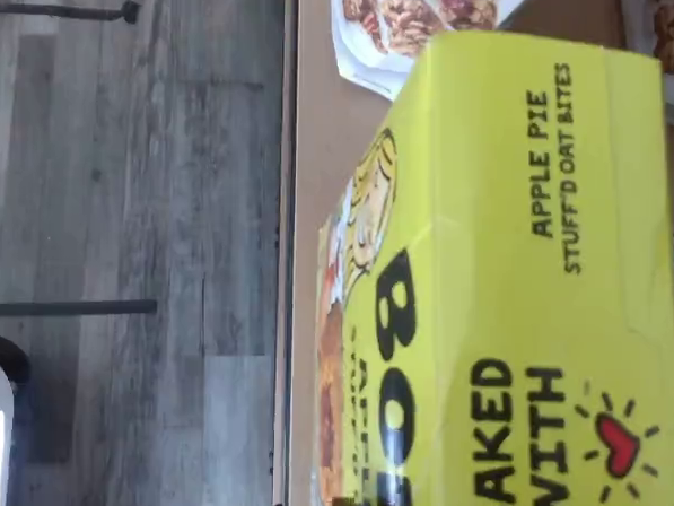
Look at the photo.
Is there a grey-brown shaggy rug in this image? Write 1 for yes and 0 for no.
0
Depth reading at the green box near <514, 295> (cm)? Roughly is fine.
around 12 cm
